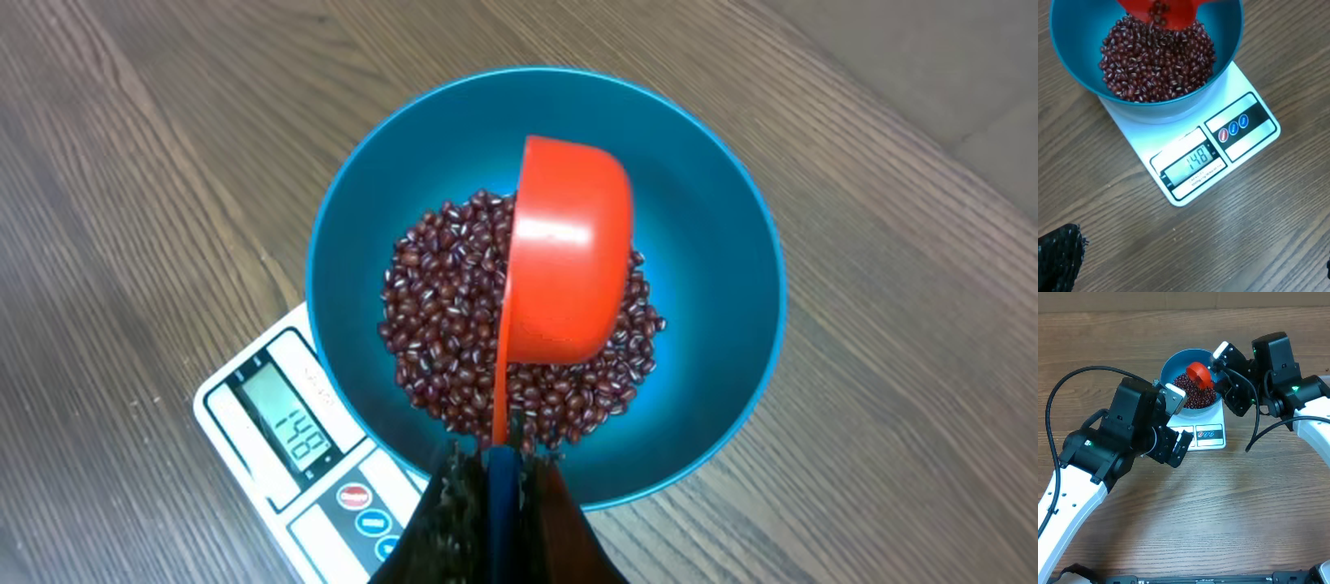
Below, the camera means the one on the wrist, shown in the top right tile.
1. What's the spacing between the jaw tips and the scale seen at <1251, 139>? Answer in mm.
~217 mm.
